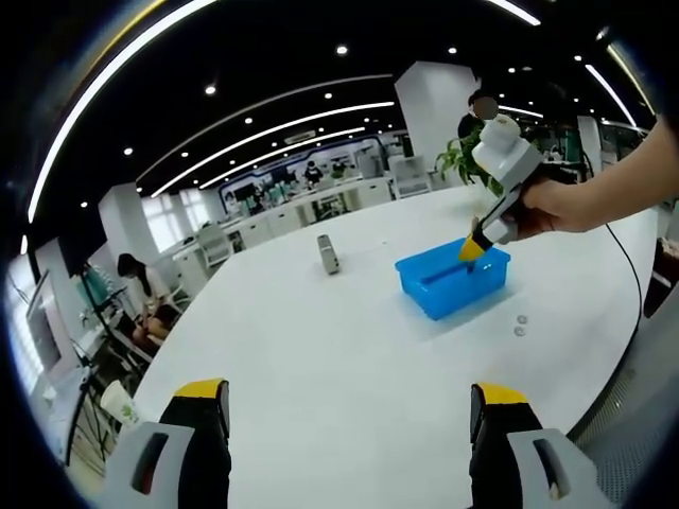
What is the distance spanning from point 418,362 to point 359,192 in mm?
2680

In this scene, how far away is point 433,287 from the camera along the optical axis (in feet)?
1.215

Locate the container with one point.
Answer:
[451, 279]

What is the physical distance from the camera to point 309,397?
0.794 ft

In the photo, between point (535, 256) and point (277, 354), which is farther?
point (535, 256)

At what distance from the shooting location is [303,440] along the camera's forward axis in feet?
0.618

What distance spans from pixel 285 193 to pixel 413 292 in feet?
17.231

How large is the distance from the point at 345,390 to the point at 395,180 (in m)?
2.917

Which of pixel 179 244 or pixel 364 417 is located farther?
pixel 179 244

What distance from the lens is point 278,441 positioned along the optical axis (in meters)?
0.189

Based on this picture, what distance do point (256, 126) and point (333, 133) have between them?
72.24 inches

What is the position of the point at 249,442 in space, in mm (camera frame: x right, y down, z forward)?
(-120, 196, 189)

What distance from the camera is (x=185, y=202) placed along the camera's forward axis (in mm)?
4726

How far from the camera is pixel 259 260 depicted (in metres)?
0.823

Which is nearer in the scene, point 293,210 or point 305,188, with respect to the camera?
point 293,210

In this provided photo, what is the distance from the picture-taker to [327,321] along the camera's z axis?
1.222 ft

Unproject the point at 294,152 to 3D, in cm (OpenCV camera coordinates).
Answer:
(-136.3, -292.1, 457.2)

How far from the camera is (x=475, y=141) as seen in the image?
55.3cm
